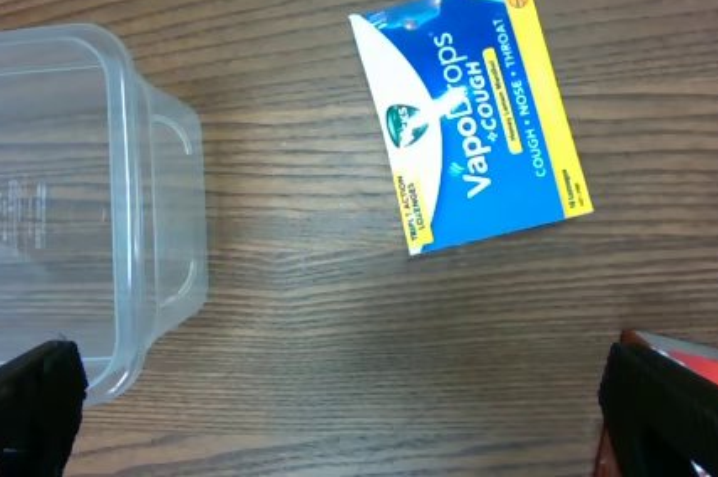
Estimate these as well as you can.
the container seen at (5, 197) L/R of the jaws	Left.
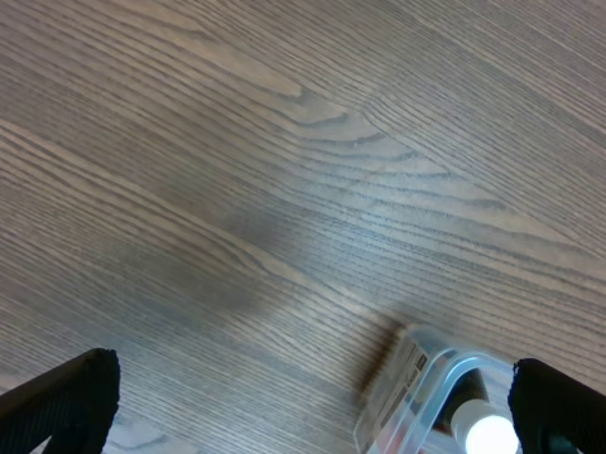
the container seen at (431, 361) L/R of the jaws	Right.
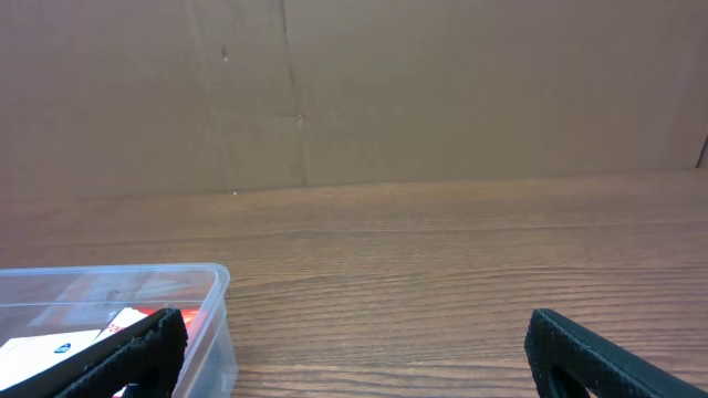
the container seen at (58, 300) L/R of the jaws	Left.
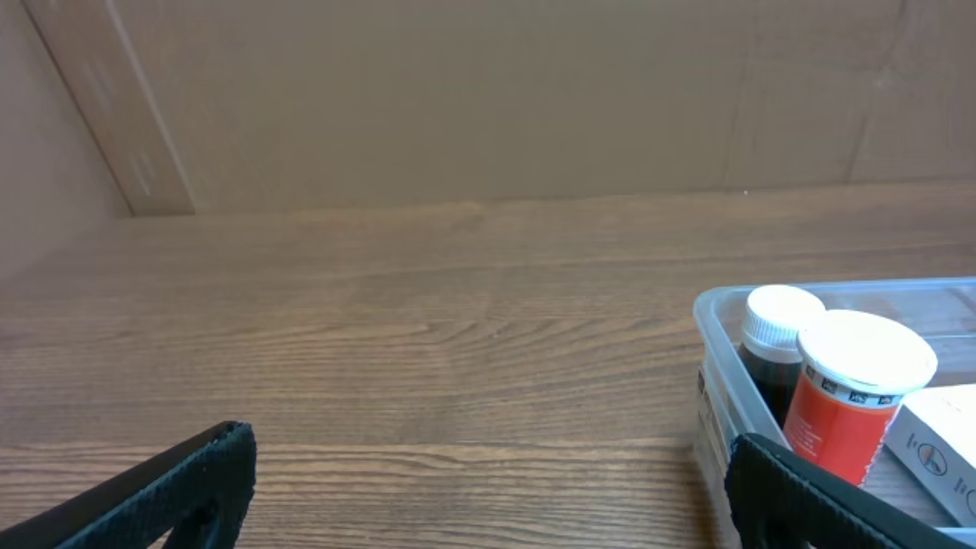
the container seen at (931, 304) L/R of the jaws	Right.
